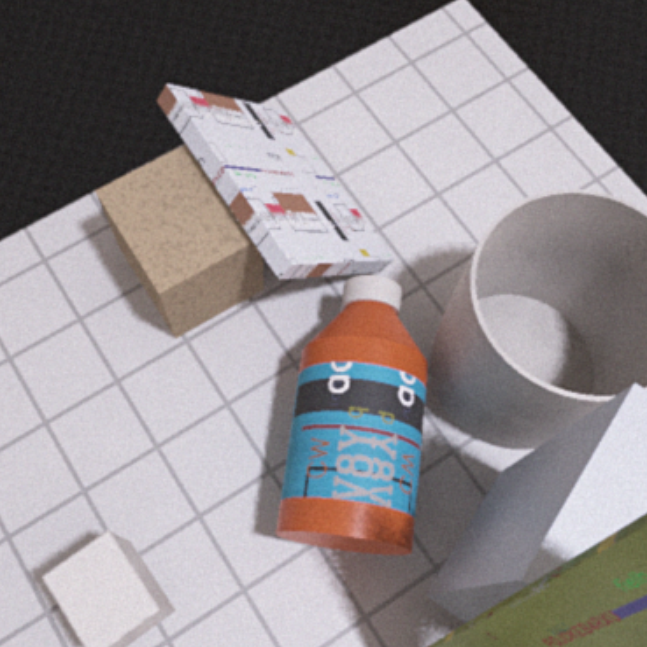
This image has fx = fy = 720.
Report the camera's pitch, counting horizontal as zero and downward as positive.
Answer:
67°
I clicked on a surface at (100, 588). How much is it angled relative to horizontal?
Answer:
0°
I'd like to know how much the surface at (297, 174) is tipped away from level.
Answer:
43°
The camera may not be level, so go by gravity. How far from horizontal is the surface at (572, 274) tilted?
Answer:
88°
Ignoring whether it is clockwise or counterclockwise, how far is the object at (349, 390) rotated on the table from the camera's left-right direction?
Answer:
83°
